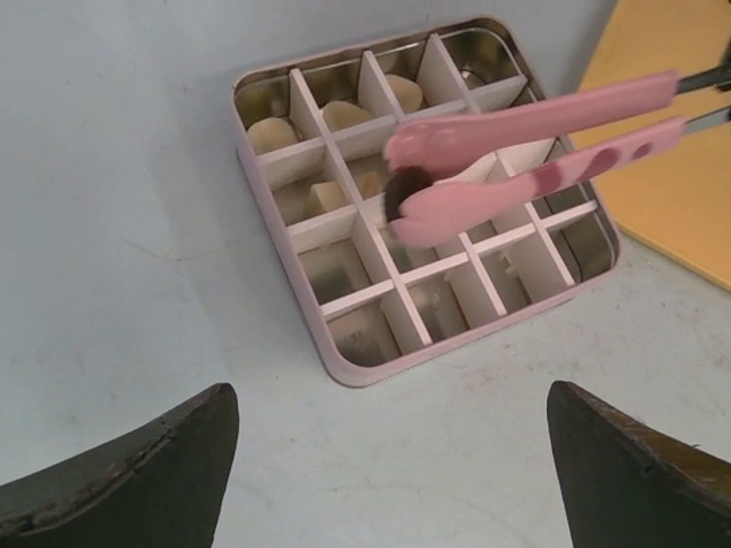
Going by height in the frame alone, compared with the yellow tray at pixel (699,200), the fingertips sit lower.
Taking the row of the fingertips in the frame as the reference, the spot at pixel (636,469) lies below it.
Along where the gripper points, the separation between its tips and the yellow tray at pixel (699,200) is 25.7cm.
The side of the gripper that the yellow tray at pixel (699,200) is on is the right.
